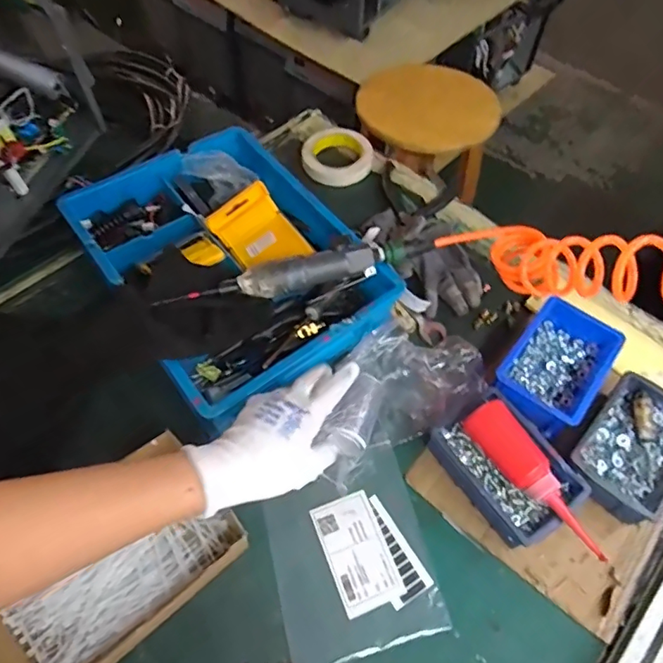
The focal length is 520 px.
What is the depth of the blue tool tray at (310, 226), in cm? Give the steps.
Edges: (159, 155), (304, 372)
Actual size ≈ 32.4 cm
Size in the image = √((304 - 159)² + (372 - 155)²) = 261 px
Distance from the camera = focal length · actual size / size in the image = 520 · 32.4 / 261 = 64.6 cm
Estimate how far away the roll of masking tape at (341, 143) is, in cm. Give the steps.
Edges: (300, 157), (373, 157)
Actual size ≈ 11.6 cm
Size in the image = 373 - 300 = 73 px
Distance from the camera = focal length · actual size / size in the image = 520 · 11.6 / 73 = 82.6 cm
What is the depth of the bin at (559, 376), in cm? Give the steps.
Edges: (594, 317), (526, 418)
Actual size ≈ 14.0 cm
Size in the image = √((594 - 526)² + (418 - 317)²) = 122 px
Distance from the camera = focal length · actual size / size in the image = 520 · 14.0 / 122 = 59.7 cm
